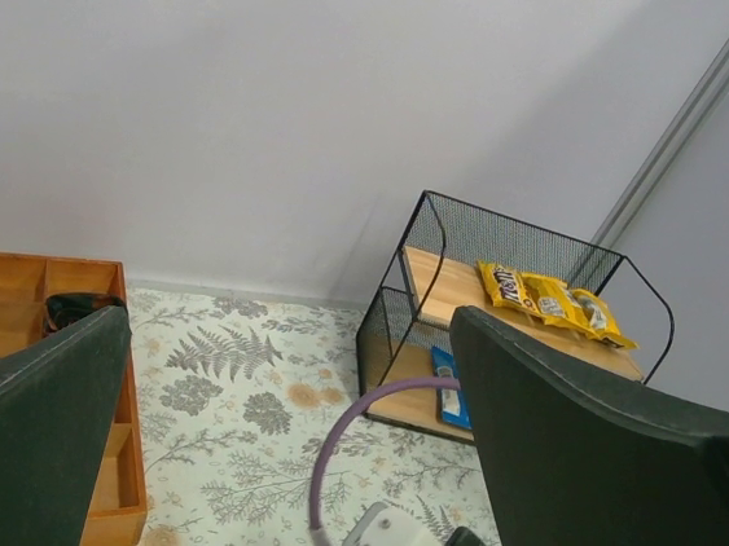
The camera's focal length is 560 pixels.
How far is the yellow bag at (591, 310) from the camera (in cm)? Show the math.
True size ≈ 9.9 cm
Endpoints: (575, 289), (622, 349)
Size in pixels = √((622 − 575)² + (349 − 289)²) = 76 px
Depth = focal length × true size / size in pixels = 560 × 9.9 / 76 = 72.9 cm
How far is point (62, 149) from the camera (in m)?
0.66
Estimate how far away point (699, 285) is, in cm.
81.9
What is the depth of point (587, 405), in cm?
8.2
